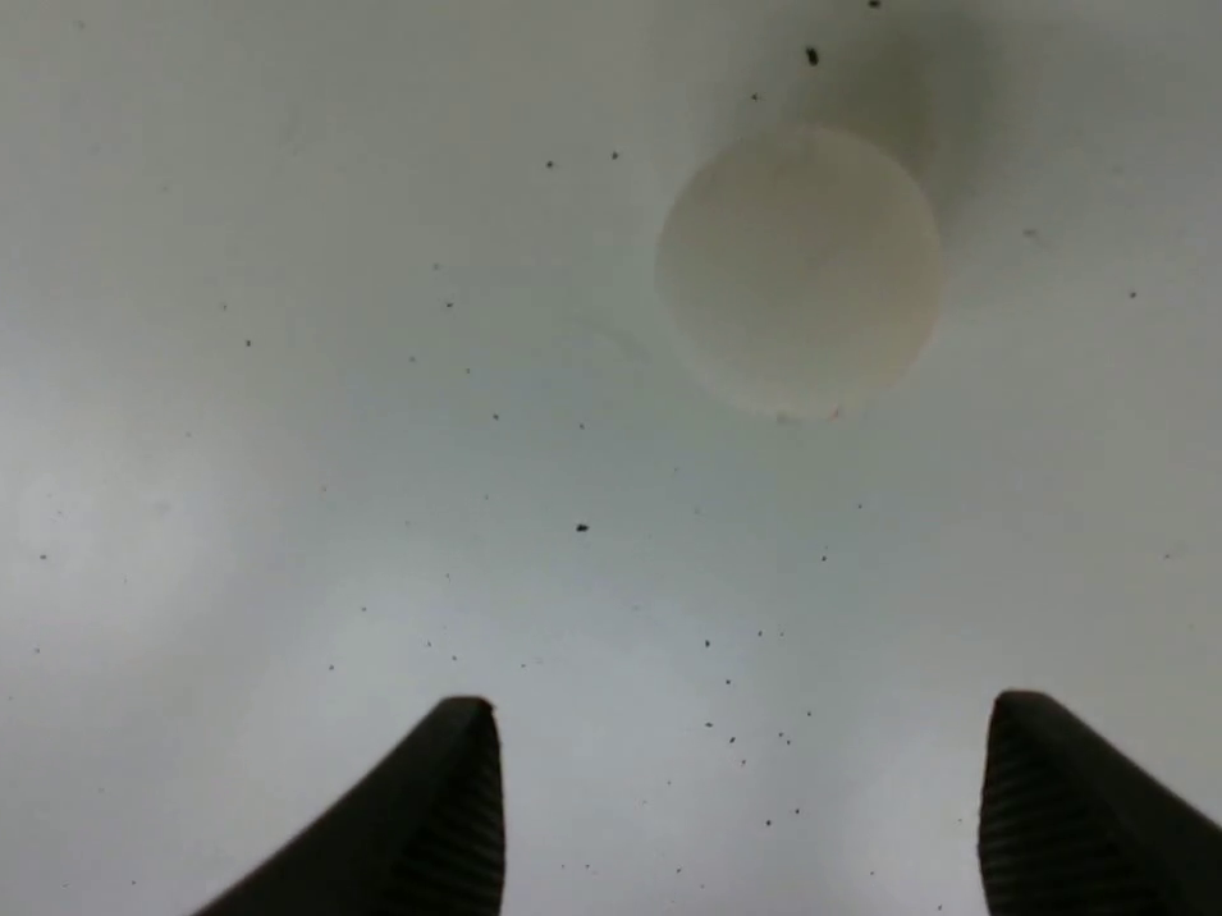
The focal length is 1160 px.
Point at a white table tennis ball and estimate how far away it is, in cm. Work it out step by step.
Position in the image: (802, 244)
Edge pixels: (740, 142), (863, 399)
Span in pixels = √((863 − 740)² + (399 − 142)²) = 285 px
Physical span ≈ 4.6 cm
Depth = focal length × physical span ÷ span in pixels = 1160 × 4.6 ÷ 285 = 18.7 cm
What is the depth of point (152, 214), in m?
0.19
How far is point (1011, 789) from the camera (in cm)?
10.6
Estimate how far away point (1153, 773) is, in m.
0.21
